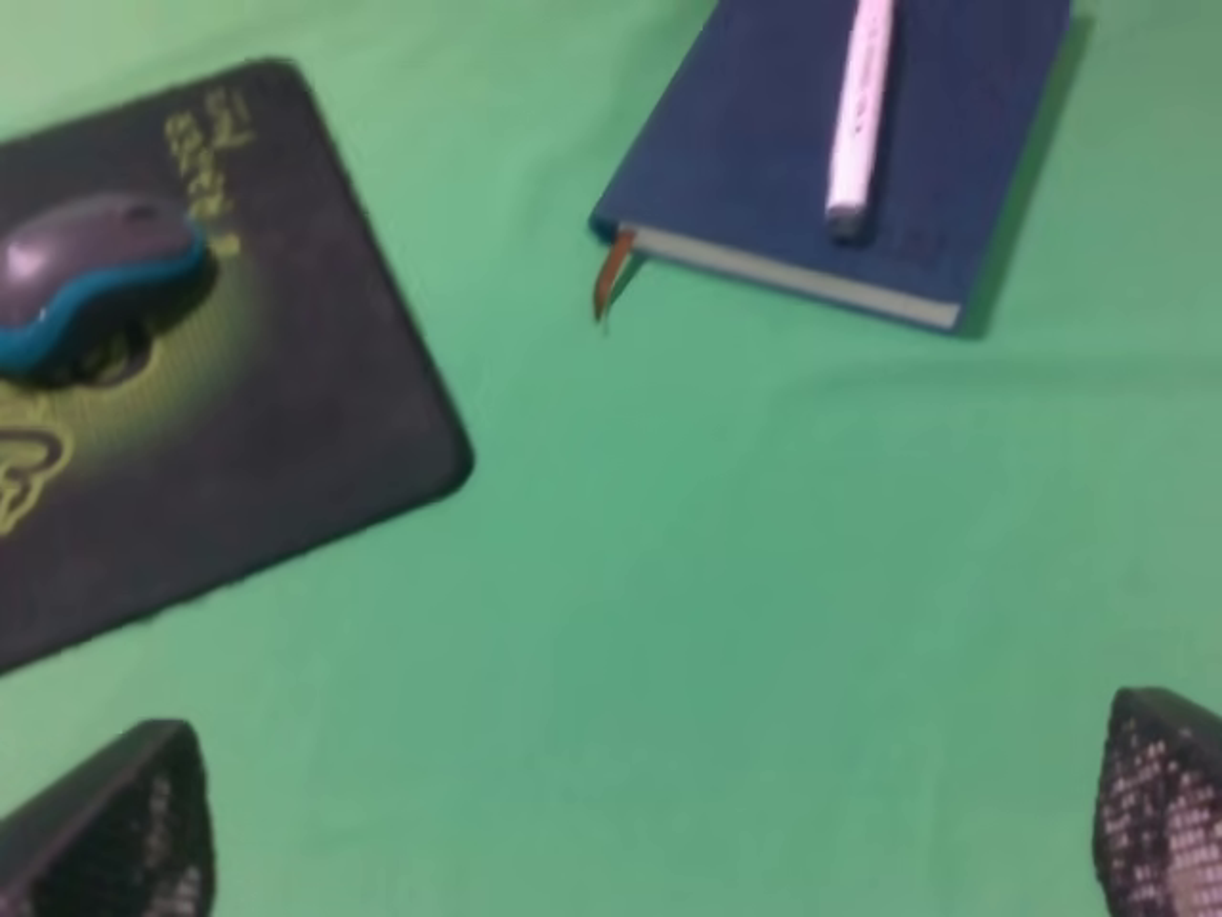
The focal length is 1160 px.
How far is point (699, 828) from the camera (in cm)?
35.6
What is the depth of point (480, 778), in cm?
36.9
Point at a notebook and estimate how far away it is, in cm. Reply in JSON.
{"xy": [718, 190], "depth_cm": 49.0}
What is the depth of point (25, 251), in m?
0.46
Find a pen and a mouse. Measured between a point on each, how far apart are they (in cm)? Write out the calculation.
Pen: at (860, 119), depth ≈ 48.2 cm
Mouse: at (90, 266), depth ≈ 46.7 cm
Difference in the image plane ≈ 31.6 cm
Depth difference = 48.2 − 46.7 = 1.5 cm
Straight-line distance = √(difference in the image plane² + depth difference²) = √(31.6² + 1.5²) = 31.6 cm
